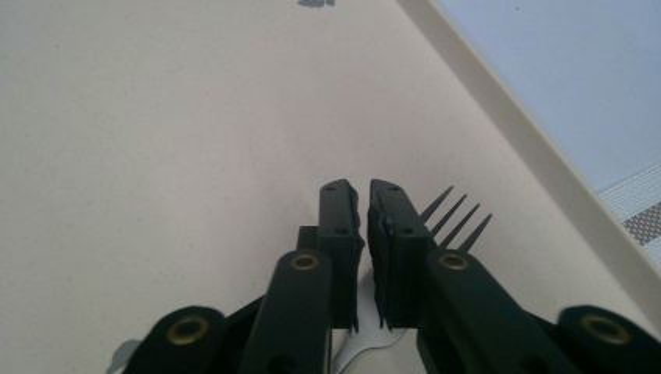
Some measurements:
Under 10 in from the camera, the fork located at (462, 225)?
Yep
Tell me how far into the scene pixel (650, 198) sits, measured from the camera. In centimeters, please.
Roughly 15.2 cm
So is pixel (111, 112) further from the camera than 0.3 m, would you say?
Nope
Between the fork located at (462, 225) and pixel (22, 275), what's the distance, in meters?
Roughly 0.174 m
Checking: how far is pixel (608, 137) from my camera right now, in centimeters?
Roughly 16.4 cm
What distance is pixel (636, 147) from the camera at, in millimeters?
Roughly 162 mm
